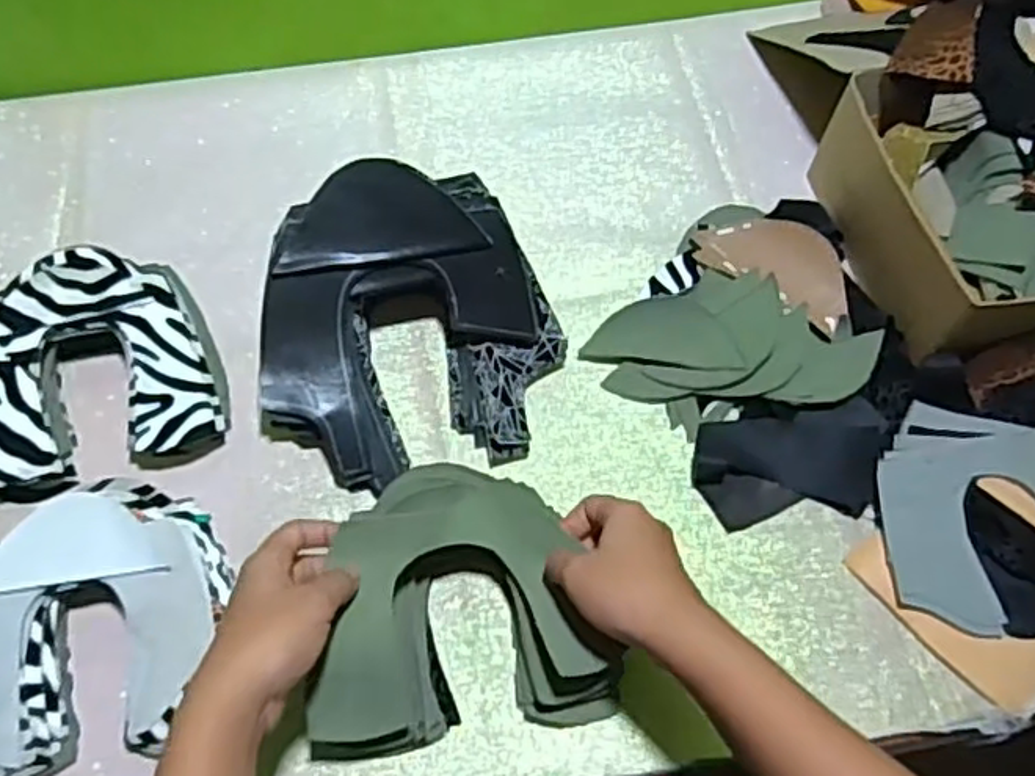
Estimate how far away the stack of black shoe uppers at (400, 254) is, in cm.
61.4
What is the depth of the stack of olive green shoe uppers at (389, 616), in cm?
53.6
